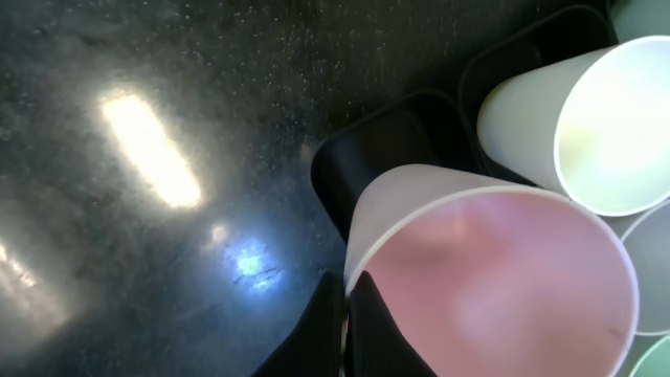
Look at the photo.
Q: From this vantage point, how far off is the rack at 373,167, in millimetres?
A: Around 221 millimetres.
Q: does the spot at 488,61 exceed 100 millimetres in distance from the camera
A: Yes
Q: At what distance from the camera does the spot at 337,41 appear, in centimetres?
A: Close to 20.7 centimetres.
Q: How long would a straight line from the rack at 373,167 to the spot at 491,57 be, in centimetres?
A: About 10.6 centimetres, straight-line.
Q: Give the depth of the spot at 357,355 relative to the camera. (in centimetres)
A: 6.2 centimetres or so.
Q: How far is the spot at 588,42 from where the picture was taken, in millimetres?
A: The depth is 224 millimetres.
